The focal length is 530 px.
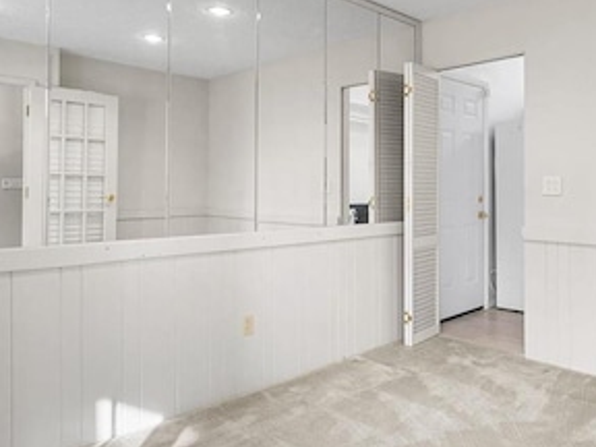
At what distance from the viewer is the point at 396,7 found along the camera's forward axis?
3680mm

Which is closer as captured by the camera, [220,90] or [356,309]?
[220,90]

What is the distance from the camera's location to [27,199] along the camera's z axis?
95.2 inches

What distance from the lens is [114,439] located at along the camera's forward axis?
265 cm

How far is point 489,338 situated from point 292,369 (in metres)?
1.58

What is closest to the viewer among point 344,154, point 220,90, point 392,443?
point 392,443

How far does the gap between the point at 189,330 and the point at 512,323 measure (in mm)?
2741

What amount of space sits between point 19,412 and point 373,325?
212cm

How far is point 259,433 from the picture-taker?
102 inches

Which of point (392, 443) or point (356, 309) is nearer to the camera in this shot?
point (392, 443)

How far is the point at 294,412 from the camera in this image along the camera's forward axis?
279 cm

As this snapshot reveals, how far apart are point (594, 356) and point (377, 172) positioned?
185 centimetres

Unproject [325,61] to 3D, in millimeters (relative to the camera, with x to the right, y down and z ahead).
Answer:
(213, -1081, 3505)

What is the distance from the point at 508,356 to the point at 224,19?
2752 millimetres

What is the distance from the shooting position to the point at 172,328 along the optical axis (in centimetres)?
282

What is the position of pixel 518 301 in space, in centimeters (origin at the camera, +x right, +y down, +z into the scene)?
(208, 72, 470)

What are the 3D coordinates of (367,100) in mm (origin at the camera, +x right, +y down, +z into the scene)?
(513, -870, 3678)

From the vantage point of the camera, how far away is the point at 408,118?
357cm

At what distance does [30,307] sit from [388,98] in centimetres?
250

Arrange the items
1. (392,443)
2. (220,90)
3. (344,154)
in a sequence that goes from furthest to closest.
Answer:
(344,154) → (220,90) → (392,443)

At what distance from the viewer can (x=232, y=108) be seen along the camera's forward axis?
3026 millimetres

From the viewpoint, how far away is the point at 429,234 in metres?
3.83

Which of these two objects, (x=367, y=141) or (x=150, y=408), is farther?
(x=367, y=141)
